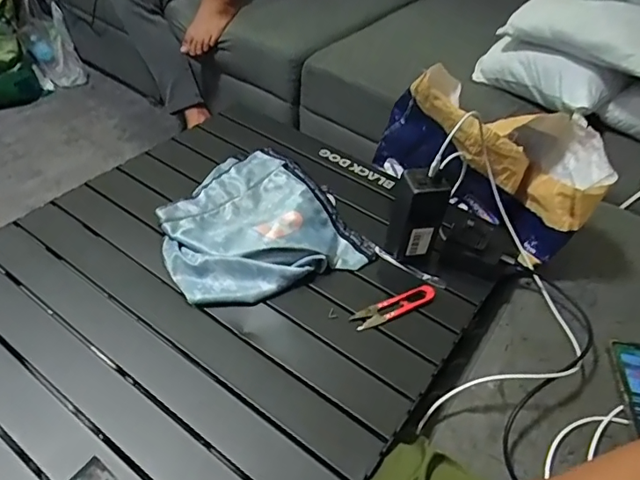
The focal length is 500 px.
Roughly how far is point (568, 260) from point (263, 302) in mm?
458

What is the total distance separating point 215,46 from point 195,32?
0.06 m

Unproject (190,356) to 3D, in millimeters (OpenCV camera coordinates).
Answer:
(-150, 135, 577)

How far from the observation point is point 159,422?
521 mm

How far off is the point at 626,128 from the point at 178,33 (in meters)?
1.19

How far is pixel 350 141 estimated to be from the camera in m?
1.29

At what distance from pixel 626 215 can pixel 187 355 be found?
0.78 m

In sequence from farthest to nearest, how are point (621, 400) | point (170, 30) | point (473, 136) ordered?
1. point (170, 30)
2. point (473, 136)
3. point (621, 400)

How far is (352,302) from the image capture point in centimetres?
69.1

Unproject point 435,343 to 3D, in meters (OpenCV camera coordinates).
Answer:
(0.143, 0.128, 0.617)

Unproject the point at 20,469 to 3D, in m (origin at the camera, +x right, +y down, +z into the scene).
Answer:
(-0.288, 0.220, 0.479)

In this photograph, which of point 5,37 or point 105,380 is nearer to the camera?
point 105,380

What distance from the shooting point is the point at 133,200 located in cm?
76.5

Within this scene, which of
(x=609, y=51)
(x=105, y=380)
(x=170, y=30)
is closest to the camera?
(x=105, y=380)

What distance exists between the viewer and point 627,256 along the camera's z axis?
31.37 inches

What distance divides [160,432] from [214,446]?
0.06 metres

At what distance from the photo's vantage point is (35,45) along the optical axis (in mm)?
1729

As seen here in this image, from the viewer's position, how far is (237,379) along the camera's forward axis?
0.56 m

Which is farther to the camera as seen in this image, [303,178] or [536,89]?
[536,89]

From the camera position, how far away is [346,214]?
789mm

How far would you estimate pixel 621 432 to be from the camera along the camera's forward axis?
58.8cm

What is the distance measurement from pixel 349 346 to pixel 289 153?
42.0 centimetres

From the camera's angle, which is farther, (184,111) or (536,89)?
(184,111)
